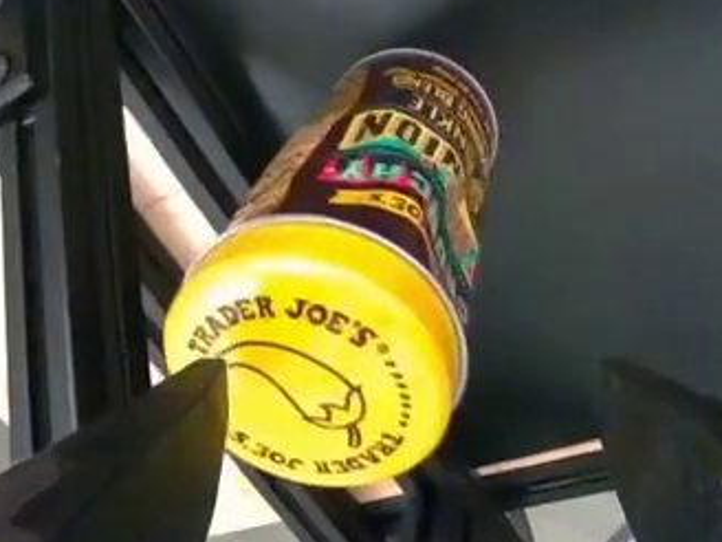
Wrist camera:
1. Is the yellow lid more than 100 mm wide, edge to edge? Format: JSON
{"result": false}
2. Quick one: depth of the yellow lid in millimeters? Format: JSON
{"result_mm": 106}
